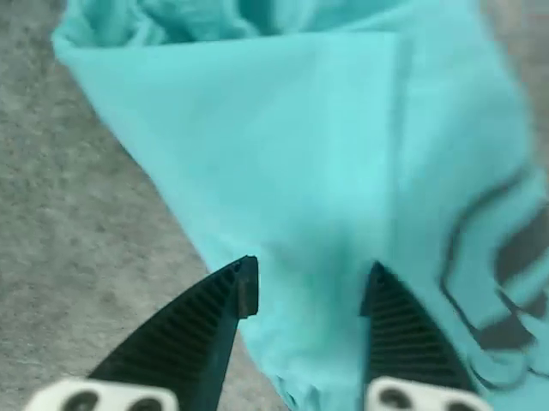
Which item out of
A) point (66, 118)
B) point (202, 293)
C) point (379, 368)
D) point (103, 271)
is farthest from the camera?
point (103, 271)

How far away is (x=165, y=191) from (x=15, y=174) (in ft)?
0.18

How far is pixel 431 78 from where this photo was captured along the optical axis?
122 millimetres

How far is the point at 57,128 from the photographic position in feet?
0.45

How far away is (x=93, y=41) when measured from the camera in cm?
11.8

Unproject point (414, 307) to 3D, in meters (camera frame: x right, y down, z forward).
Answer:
(0.036, 0.028, 0.105)

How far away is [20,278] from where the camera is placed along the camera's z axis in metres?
0.16

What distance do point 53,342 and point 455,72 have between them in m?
0.20

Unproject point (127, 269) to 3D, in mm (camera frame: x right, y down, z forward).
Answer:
(-64, 26, 161)

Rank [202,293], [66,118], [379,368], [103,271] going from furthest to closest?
[103,271], [66,118], [202,293], [379,368]

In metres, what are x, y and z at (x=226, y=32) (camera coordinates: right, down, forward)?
(-0.017, -0.053, 0.117)

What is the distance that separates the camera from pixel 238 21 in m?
0.12

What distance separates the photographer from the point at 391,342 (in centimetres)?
9.1

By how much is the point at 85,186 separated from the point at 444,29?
13.3 cm

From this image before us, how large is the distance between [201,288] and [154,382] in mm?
35

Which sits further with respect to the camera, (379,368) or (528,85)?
(528,85)

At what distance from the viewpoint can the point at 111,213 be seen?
150mm

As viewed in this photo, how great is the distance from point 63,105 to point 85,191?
3.2 cm

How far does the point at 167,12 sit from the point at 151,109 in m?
0.03

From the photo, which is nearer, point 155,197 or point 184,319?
point 184,319

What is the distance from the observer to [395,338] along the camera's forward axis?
0.304 ft

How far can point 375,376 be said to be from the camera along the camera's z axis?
80mm

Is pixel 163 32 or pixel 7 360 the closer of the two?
pixel 163 32
